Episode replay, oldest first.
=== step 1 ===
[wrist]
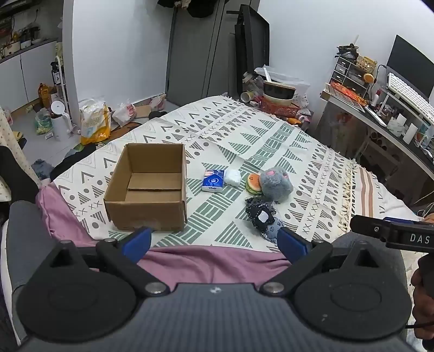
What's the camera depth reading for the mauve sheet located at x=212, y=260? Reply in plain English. The z-distance from the camera to the mauve sheet located at x=212, y=260 is 369 mm.
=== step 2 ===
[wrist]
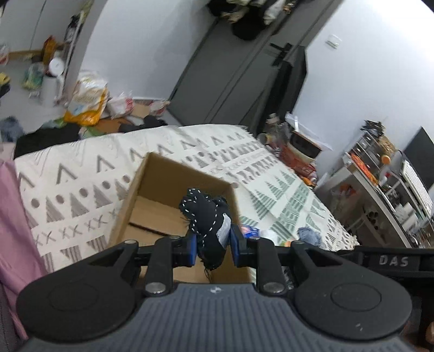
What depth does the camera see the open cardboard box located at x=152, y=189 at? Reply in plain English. The camera is separated from the open cardboard box located at x=152, y=189 by 339 mm.
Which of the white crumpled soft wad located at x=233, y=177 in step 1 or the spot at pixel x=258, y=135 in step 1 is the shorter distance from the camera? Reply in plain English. Of the two, the white crumpled soft wad located at x=233, y=177 in step 1 and the spot at pixel x=258, y=135 in step 1, the one nearest the camera is the white crumpled soft wad located at x=233, y=177 in step 1.
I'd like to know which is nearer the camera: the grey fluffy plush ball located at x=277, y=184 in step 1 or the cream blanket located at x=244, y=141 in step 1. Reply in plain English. Looking at the grey fluffy plush ball located at x=277, y=184 in step 1 and the cream blanket located at x=244, y=141 in step 1, what sits nearer the lens is the grey fluffy plush ball.
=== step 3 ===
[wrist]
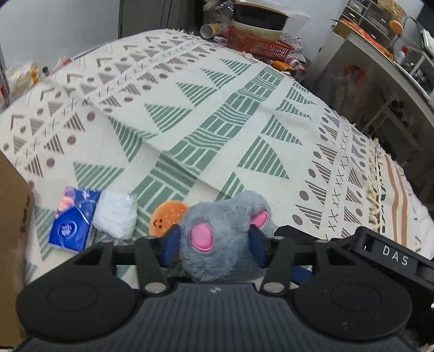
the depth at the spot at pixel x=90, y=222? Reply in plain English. Judging by eye, the spot at pixel x=90, y=222 is 171 mm from the camera.
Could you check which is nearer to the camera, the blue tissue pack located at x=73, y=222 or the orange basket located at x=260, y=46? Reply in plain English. Between the blue tissue pack located at x=73, y=222 and the orange basket located at x=260, y=46, the lens is nearest to the blue tissue pack.
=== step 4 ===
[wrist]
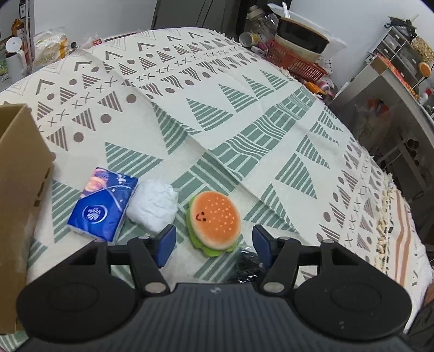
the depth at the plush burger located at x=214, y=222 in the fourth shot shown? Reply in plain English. The plush burger located at x=214, y=222 in the fourth shot shown appears at a camera distance of 177 mm.
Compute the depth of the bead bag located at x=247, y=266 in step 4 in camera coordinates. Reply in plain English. Relative to the camera, the bead bag located at x=247, y=266 in step 4 sits at a depth of 189 mm.
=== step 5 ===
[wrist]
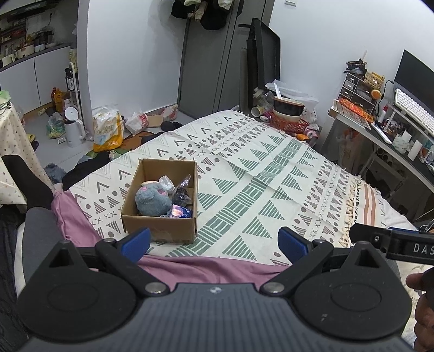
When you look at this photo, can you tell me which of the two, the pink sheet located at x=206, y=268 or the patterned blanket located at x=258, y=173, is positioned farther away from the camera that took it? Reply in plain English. In this photo, of the pink sheet located at x=206, y=268 and the patterned blanket located at x=258, y=173, the more distant one is the patterned blanket.
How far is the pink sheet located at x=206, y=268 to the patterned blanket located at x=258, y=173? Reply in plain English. The pink sheet located at x=206, y=268 and the patterned blanket located at x=258, y=173 are 381 mm apart.
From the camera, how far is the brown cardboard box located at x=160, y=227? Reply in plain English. In this image, the depth of the brown cardboard box located at x=160, y=227 is roughly 395 mm.
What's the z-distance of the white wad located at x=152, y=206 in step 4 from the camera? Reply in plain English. Looking through the camera, the white wad located at x=152, y=206 in step 4 is about 169 mm away.
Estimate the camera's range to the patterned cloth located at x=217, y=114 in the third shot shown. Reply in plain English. Measured from the camera, the patterned cloth located at x=217, y=114 in the third shot shown is 318 mm away.
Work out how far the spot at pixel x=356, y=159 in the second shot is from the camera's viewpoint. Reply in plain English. The depth of the spot at pixel x=356, y=159 in the second shot is 856 mm.
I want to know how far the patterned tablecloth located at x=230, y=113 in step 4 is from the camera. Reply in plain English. Seen from the camera, the patterned tablecloth located at x=230, y=113 in step 4 lies at a depth of 314 mm.
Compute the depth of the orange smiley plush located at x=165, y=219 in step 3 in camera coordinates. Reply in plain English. From where the picture was taken, the orange smiley plush located at x=165, y=219 in step 3 is about 179 mm away.
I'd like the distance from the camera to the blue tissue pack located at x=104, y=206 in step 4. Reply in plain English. In camera coordinates, the blue tissue pack located at x=104, y=206 in step 4 has a depth of 162 mm.
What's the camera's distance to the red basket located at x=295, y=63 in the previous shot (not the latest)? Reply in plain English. From the lens, the red basket located at x=295, y=63 in the previous shot (not the latest) is about 467 mm away.
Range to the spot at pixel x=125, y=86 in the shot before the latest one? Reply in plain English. Measured from the camera, the spot at pixel x=125, y=86 in the shot before the latest one is 258 mm away.
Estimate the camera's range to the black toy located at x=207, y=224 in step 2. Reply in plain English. The black toy located at x=207, y=224 in step 2 has a depth from the camera of 130 mm.
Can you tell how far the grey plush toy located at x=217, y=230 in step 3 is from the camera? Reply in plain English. The z-distance from the camera to the grey plush toy located at x=217, y=230 in step 3 is 128 mm.
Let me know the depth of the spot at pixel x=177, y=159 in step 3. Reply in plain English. The distance between the camera and the spot at pixel x=177, y=159 in step 3 comes out to 243 mm.
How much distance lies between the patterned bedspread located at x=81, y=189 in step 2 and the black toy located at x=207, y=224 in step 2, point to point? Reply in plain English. Taking depth into account, the patterned bedspread located at x=81, y=189 in step 2 and the black toy located at x=207, y=224 in step 2 are 266 mm apart.
